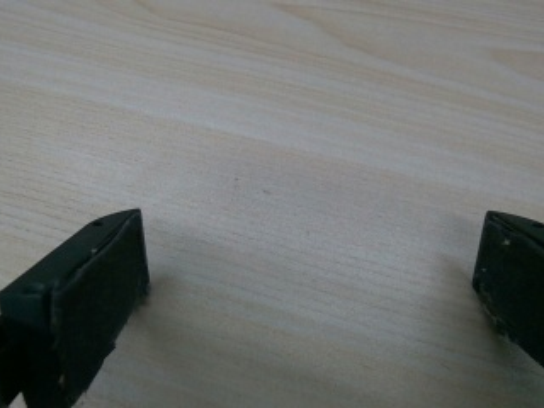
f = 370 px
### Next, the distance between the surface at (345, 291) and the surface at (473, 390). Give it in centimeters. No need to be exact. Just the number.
4

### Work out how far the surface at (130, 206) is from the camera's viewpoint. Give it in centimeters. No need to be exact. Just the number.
11

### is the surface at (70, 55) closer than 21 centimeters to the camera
yes

